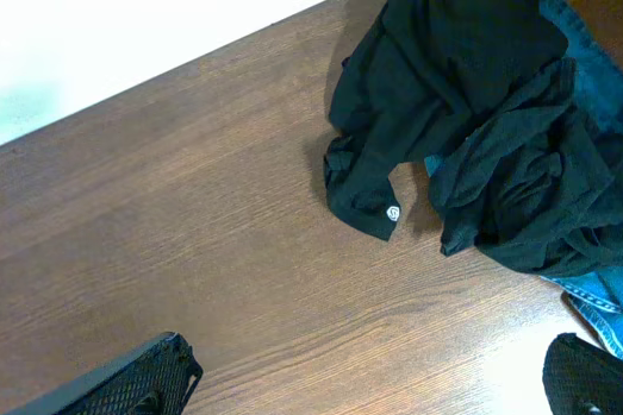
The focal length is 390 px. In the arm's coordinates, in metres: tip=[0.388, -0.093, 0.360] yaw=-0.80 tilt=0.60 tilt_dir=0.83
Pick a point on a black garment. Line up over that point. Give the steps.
Black garment: pixel (572, 202)
Where the gripper would land: (380, 295)
Error right in the image ~ 0.180 m
Error up in the image ~ 0.089 m
Image right, in the arm's axes = (cos(yaw), sin(yaw)) = (cos(-0.80), sin(-0.80)) = (0.697, -0.717)
Image up, in the arm's axes = (-sin(yaw), cos(yaw)) = (0.717, 0.697)
Move = error right * image right + error up * image up = 0.180 * (0.697, -0.717) + 0.089 * (0.717, 0.697) = (0.189, -0.067) m
Goal = tip + move = (0.388, -0.093) + (0.189, -0.067) = (0.577, -0.160) m
Distance to move = sqrt(0.189**2 + (-0.067)**2) = 0.201 m
Lined up before moving (within 0.02 m)? 0.201 >= 0.02, so no
